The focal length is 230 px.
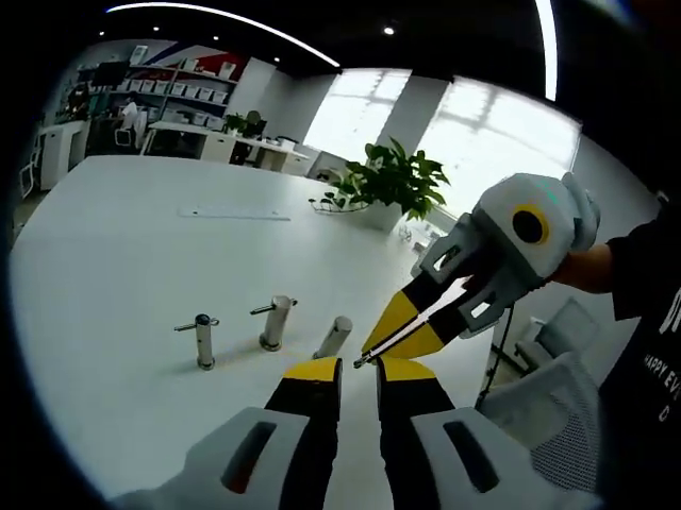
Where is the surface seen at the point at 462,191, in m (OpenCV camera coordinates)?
(1.191, -0.747, 2.218)

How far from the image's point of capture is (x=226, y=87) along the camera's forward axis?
10.538ft

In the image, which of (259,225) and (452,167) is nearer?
(259,225)

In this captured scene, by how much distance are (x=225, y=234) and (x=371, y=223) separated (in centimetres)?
58.9

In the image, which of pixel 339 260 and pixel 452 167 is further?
pixel 452 167

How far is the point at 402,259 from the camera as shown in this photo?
26.91 inches

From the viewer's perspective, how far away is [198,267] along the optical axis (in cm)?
26.5

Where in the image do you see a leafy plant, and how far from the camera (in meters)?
[388, 181], 0.779 meters

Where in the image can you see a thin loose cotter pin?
(362, 362)

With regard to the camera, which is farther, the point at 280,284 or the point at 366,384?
the point at 280,284

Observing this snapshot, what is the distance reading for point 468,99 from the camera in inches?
79.08

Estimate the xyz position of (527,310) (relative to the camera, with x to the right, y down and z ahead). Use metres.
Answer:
(1.735, 0.521, 1.737)

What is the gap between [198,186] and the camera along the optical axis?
50.3cm

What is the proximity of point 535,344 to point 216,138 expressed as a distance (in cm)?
396.9

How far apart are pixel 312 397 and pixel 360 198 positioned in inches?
29.90

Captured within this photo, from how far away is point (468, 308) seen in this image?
138 mm

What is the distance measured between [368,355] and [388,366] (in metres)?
0.05

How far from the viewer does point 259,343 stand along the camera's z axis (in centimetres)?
21.7

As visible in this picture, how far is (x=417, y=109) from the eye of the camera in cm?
242.1
